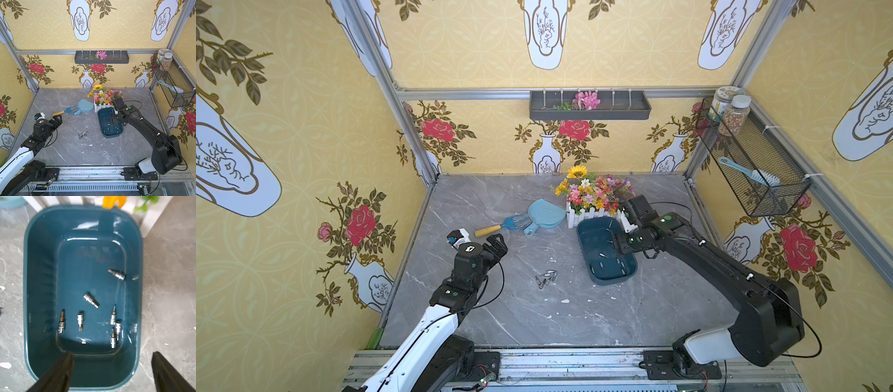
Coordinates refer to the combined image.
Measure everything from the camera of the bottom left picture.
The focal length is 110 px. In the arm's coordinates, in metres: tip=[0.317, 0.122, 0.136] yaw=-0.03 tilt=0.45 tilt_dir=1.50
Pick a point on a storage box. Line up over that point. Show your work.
Storage box: pixel (40, 280)
Going straight down, the gripper lands at: (110, 321)
Error right in the image ≈ -0.115 m
Error up in the image ≈ 0.069 m
Image right, in the arm's axes = (cos(yaw), sin(yaw)) = (cos(-0.03), sin(-0.03)) = (1.000, -0.030)
Image up, in the arm's axes = (-sin(yaw), cos(yaw)) = (0.030, 1.000)
Move = error right × image right + error up × image up = -0.115 × (1.000, -0.030) + 0.069 × (0.030, 1.000) = (-0.113, 0.072) m
New position = tip + move = (0.317, 0.122) + (-0.113, 0.072) = (0.204, 0.194) m
Length of the move = √((-0.113)² + 0.072²) = 0.134 m
Lined up before moving (within 0.02 m)? 0.134 ≥ 0.02, so no
